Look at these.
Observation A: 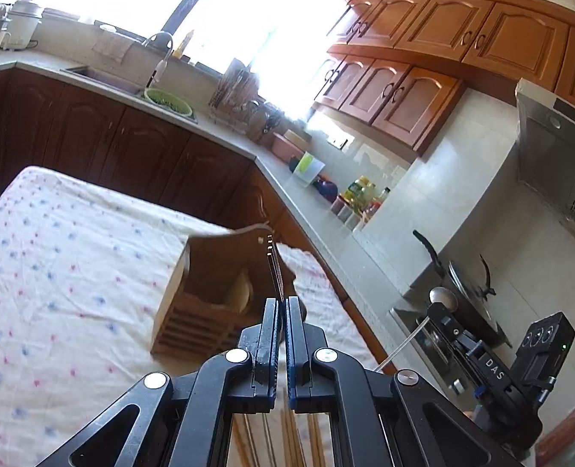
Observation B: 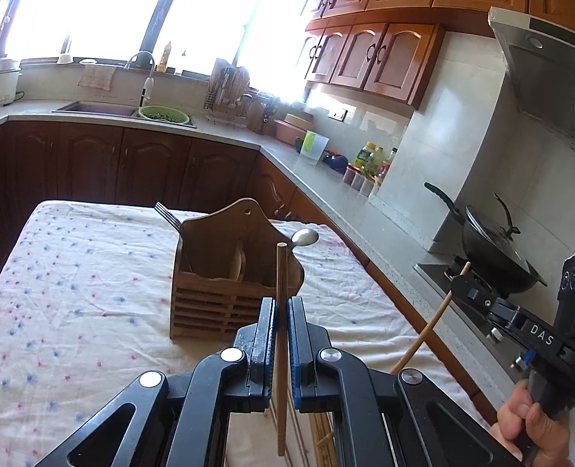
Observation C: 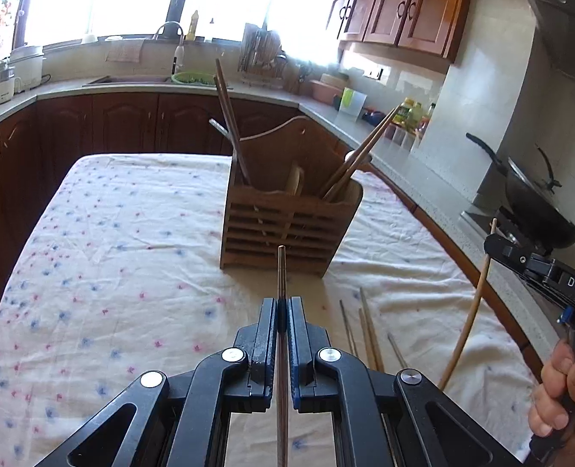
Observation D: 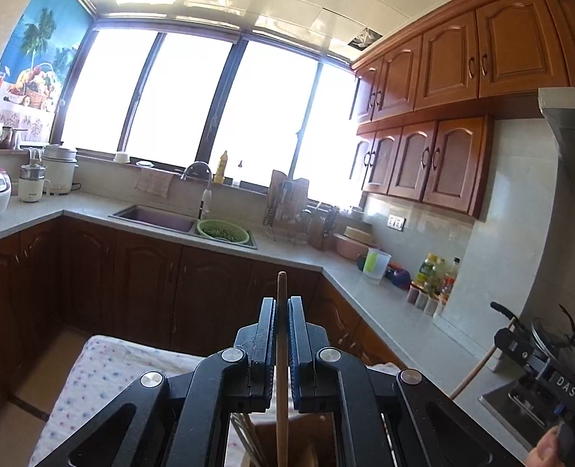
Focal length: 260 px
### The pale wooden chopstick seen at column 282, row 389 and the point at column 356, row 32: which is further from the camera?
The point at column 356, row 32.

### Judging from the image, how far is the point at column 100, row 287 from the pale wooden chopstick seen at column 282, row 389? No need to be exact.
56 inches.

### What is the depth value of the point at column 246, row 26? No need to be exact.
62 inches.

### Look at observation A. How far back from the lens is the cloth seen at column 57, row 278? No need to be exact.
9 inches.

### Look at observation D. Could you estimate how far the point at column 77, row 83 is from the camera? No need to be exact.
54 inches.

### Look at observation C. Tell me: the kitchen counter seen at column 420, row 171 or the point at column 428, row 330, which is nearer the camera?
The point at column 428, row 330.

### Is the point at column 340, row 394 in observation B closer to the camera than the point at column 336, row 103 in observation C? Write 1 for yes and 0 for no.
1

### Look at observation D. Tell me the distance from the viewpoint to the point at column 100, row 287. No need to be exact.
44 inches.

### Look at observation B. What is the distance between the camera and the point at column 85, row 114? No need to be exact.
35 inches.

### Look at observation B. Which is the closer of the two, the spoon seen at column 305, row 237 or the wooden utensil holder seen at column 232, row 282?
The wooden utensil holder.

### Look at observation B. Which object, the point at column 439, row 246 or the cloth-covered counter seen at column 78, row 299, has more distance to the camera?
The point at column 439, row 246.

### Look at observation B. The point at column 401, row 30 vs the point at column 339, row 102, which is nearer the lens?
The point at column 401, row 30.

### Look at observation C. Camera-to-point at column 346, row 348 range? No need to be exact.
11 inches.

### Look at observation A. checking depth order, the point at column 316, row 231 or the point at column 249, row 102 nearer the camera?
The point at column 316, row 231.

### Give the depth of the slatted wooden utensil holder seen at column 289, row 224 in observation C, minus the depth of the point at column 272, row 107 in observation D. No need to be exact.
-61 inches.

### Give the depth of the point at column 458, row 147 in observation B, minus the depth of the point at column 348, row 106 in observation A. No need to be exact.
-22 inches.

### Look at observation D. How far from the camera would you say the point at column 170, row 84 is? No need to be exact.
64 inches.

